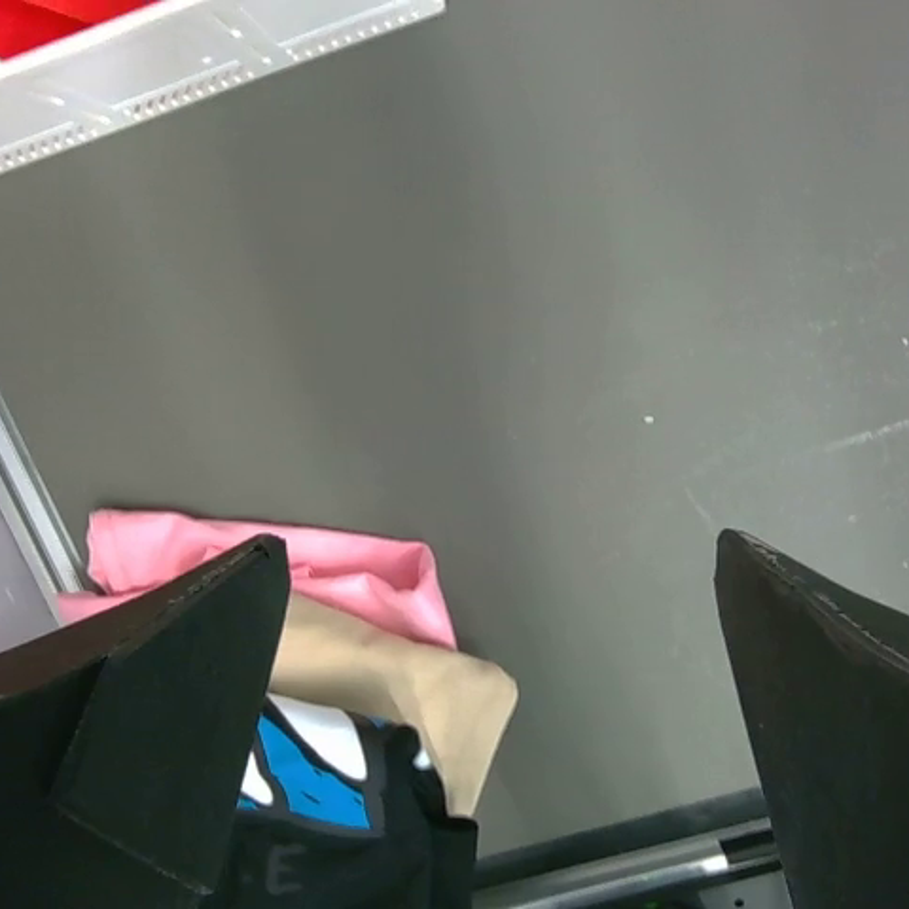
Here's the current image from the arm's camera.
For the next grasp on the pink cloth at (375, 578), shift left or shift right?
left
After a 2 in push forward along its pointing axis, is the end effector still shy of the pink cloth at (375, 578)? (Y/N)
Y
